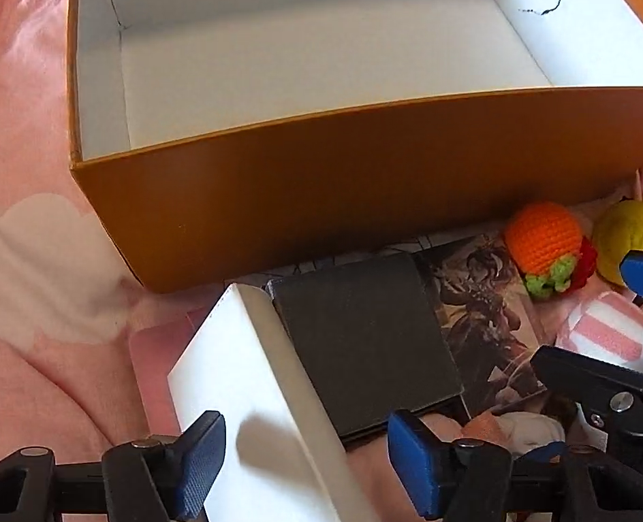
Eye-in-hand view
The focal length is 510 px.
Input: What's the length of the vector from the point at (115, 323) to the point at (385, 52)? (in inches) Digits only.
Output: 9.6
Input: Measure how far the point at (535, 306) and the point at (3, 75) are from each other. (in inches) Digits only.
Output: 14.4
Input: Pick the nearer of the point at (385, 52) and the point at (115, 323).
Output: point at (115, 323)
